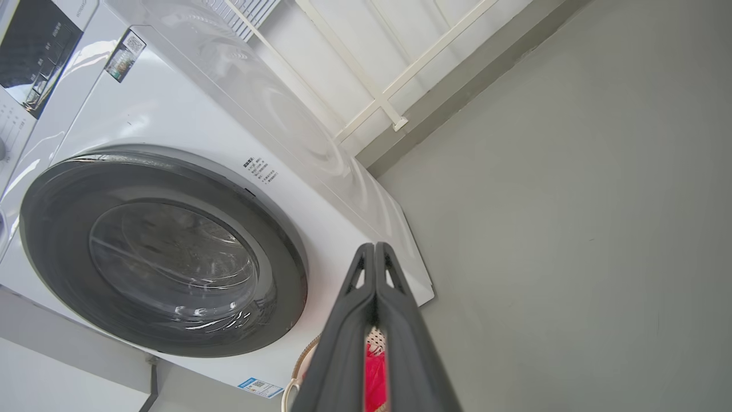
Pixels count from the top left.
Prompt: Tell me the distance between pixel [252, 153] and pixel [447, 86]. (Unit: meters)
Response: 0.985 meters

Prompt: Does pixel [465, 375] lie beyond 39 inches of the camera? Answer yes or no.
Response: no

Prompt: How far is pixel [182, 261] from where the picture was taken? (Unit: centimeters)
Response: 51.7 centimeters

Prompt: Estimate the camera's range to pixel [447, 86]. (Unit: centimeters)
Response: 114.1 centimeters

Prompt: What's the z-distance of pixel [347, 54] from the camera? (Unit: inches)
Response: 40.9 inches

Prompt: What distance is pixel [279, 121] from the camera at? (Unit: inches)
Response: 19.5 inches

